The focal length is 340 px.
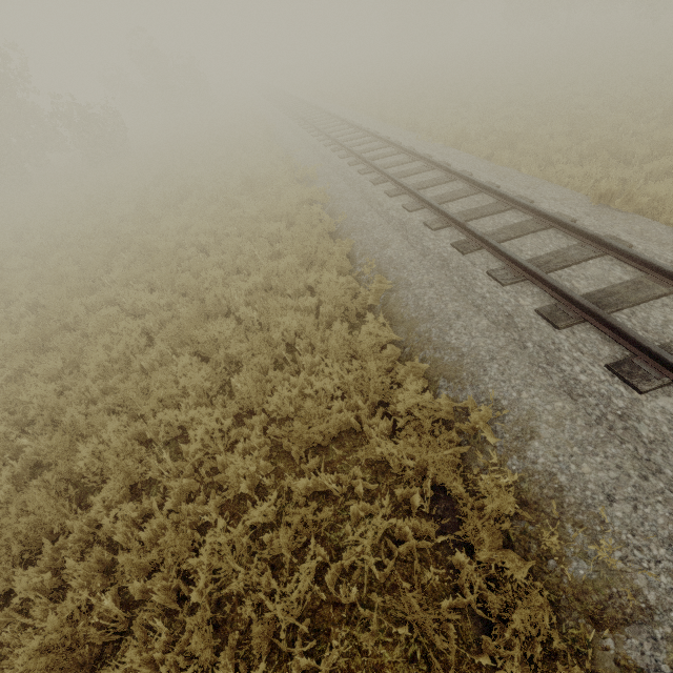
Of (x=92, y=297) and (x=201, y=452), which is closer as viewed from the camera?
(x=201, y=452)

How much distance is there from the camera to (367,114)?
2020cm

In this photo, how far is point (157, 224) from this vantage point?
11.9m

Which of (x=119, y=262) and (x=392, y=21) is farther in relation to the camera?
(x=392, y=21)

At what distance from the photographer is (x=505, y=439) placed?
395cm

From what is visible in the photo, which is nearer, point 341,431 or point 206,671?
point 206,671

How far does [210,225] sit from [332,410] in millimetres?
8321

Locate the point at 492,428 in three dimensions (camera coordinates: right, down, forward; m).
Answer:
(1.90, 1.12, 4.09)

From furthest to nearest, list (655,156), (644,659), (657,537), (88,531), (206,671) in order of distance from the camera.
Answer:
(655,156) → (88,531) → (206,671) → (657,537) → (644,659)

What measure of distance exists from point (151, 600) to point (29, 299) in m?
8.98

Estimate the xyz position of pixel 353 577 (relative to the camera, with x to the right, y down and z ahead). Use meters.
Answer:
(0.18, 2.44, 3.40)

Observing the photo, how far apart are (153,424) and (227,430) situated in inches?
44.4

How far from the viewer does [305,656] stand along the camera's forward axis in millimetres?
3152

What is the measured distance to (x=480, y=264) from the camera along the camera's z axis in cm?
623

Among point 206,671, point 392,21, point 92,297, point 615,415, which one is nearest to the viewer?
point 206,671

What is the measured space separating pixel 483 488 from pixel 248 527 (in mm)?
2719

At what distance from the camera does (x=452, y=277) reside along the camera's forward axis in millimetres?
6258

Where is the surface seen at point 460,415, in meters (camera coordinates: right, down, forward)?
(1.62, 1.04, 4.41)

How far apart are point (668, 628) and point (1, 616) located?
6.35 metres

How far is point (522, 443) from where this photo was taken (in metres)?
3.84

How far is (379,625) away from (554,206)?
8320mm
